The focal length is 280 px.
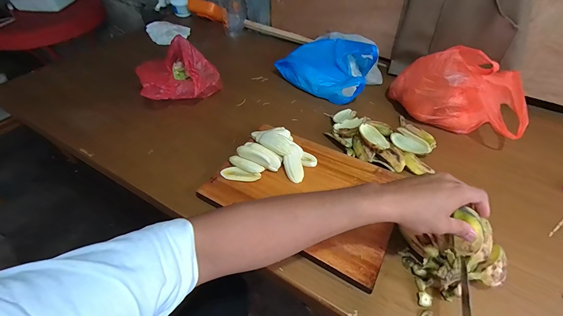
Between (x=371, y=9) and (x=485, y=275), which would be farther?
(x=371, y=9)

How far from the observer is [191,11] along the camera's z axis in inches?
50.67

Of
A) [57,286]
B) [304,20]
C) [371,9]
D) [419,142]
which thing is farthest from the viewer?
[304,20]

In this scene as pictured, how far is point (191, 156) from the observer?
0.726m

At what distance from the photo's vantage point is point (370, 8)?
88.3 cm

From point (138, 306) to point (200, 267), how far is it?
71 millimetres

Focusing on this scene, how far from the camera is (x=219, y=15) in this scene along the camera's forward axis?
126.0cm

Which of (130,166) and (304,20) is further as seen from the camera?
(304,20)

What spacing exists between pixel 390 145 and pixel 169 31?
3.296ft

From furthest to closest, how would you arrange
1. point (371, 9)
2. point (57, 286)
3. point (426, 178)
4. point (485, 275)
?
point (371, 9)
point (485, 275)
point (426, 178)
point (57, 286)

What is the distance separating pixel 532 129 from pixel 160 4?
1637 millimetres

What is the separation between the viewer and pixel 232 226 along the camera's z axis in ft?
1.047

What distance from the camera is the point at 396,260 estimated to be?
48.4 centimetres

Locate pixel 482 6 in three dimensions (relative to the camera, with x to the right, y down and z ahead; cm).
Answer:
(49.5, -37.3, 69.1)

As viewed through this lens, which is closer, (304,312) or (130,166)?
(130,166)

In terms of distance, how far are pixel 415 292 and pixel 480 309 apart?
9.7cm

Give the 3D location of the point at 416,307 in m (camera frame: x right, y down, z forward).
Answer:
(0.207, 0.230, 0.431)

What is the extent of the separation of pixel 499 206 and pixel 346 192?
40.9cm

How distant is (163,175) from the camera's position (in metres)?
0.722

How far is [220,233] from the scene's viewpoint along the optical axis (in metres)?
0.316

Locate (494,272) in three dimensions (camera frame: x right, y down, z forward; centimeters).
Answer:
(32.5, 17.5, 42.9)

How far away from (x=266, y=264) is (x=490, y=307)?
0.368 metres

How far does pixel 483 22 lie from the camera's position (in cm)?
70.5
